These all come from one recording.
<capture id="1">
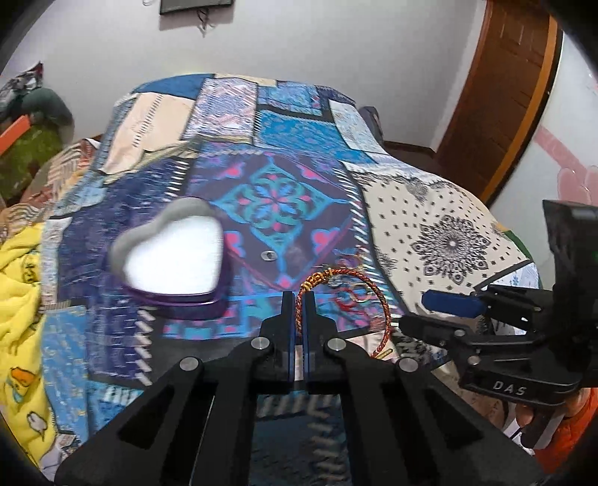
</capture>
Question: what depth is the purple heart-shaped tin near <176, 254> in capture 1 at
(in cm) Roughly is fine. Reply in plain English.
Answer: From where the picture was taken, the purple heart-shaped tin near <176, 254> in capture 1 is about 15 centimeters away.

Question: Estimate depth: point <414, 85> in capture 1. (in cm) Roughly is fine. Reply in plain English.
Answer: From where the picture was taken, point <414, 85> in capture 1 is about 130 centimeters away.

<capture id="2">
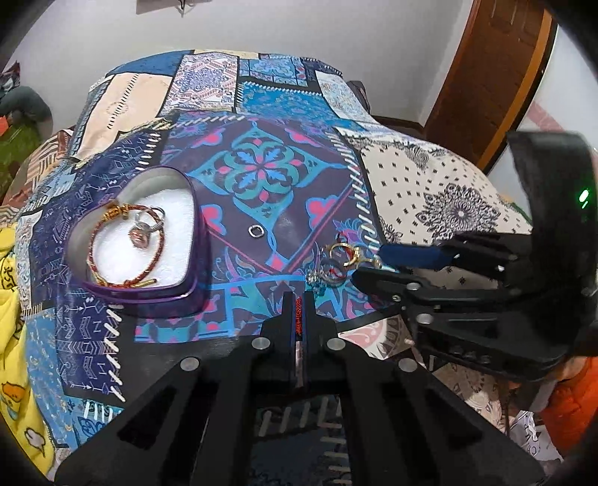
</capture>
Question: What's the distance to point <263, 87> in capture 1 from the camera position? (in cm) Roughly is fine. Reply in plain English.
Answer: Along the camera's viewing axis, point <263, 87> in capture 1 is 58 centimeters out.

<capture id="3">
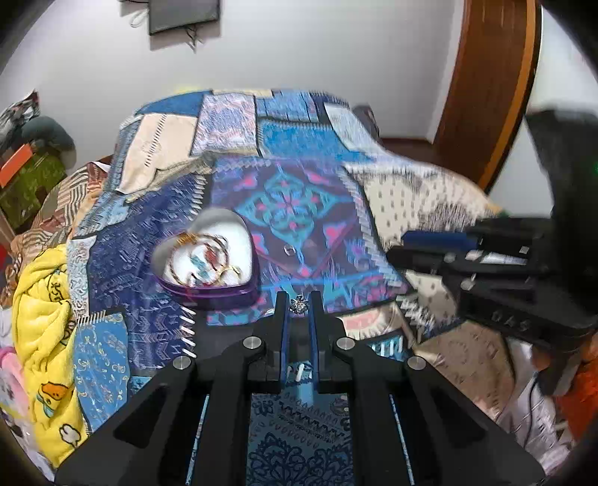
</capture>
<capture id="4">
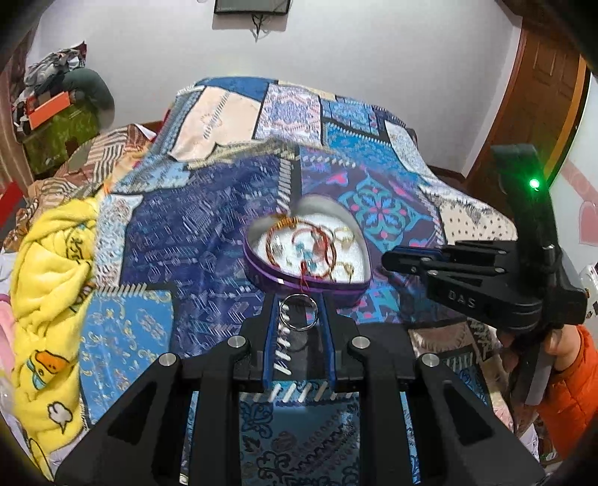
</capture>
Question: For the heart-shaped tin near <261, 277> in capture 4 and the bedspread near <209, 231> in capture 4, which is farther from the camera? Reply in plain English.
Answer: Comparing the bedspread near <209, 231> in capture 4 and the heart-shaped tin near <261, 277> in capture 4, the more distant object is the bedspread.

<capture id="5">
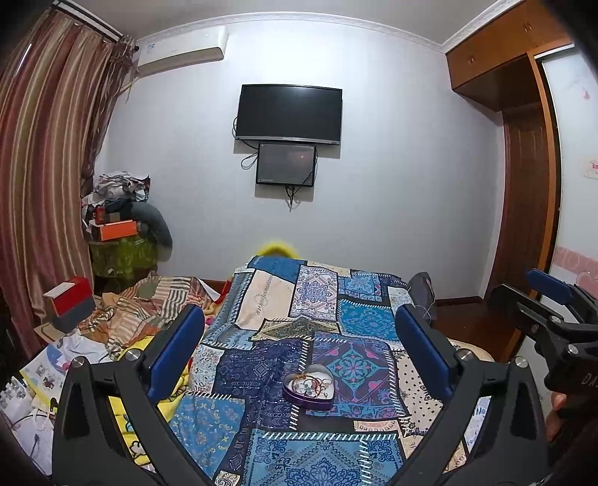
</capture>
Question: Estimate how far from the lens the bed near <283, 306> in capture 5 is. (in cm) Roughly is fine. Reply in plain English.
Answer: From where the picture was taken, the bed near <283, 306> in capture 5 is about 78 centimeters away.

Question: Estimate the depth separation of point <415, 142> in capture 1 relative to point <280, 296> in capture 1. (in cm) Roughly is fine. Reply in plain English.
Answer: The depth gap between point <280, 296> in capture 1 and the farther point <415, 142> in capture 1 is 161 centimeters.

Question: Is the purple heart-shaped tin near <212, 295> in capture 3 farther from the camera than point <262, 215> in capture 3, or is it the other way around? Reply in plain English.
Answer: Looking at the purple heart-shaped tin near <212, 295> in capture 3 and point <262, 215> in capture 3, the one further back is point <262, 215> in capture 3.

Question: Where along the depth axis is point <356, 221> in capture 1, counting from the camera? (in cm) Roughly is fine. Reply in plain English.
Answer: The range from the camera to point <356, 221> in capture 1 is 24 centimeters.

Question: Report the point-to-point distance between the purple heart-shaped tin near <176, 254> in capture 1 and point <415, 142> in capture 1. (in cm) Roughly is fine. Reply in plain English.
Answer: As the crow flies, the purple heart-shaped tin near <176, 254> in capture 1 to point <415, 142> in capture 1 is 220 centimeters.

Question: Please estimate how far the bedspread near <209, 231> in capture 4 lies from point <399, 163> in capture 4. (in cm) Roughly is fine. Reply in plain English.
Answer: The segment joining the bedspread near <209, 231> in capture 4 and point <399, 163> in capture 4 has a length of 53 centimeters.

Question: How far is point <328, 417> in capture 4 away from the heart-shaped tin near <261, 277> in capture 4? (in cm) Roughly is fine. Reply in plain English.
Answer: The straight-line distance between point <328, 417> in capture 4 and the heart-shaped tin near <261, 277> in capture 4 is 11 centimeters.

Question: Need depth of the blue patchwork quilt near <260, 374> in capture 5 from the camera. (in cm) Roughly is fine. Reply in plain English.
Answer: The depth at the blue patchwork quilt near <260, 374> in capture 5 is 40 centimeters.

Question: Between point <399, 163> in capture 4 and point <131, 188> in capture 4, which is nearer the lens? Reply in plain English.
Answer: Between point <131, 188> in capture 4 and point <399, 163> in capture 4, the lens is nearest to point <131, 188> in capture 4.

